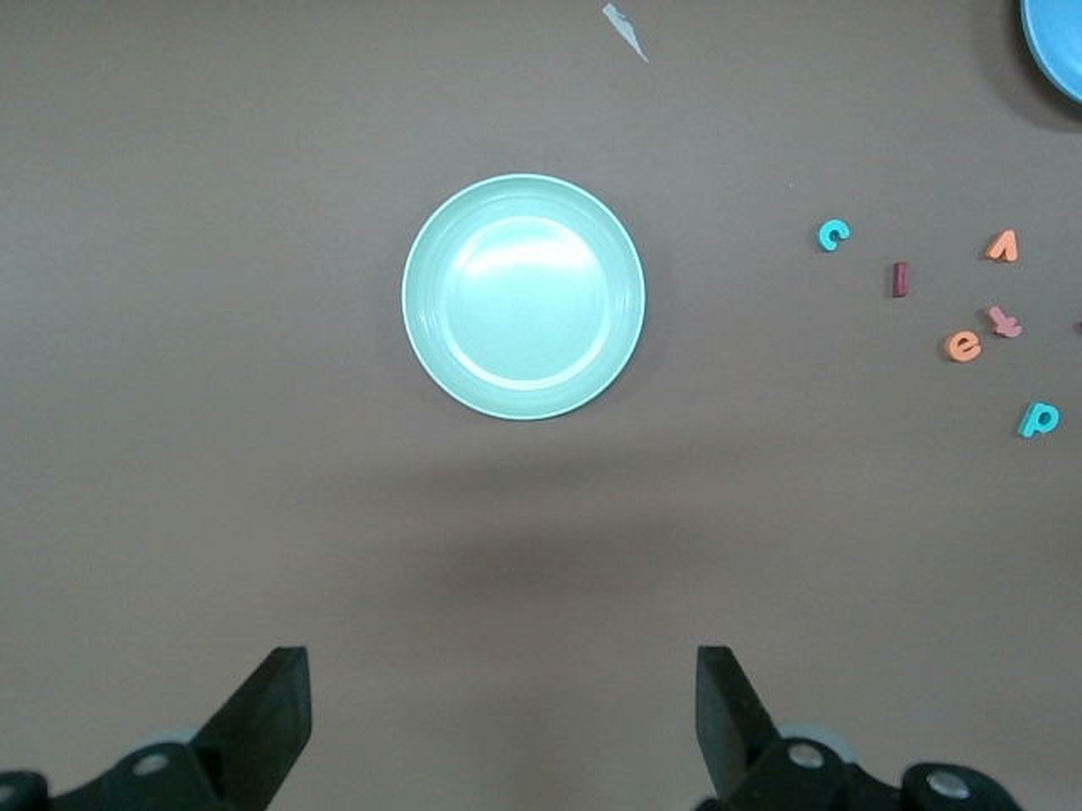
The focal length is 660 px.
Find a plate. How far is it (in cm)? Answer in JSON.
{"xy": [524, 291], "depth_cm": 54.9}
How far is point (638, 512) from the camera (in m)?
0.585
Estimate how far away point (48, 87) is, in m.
0.531
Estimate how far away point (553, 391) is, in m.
0.557
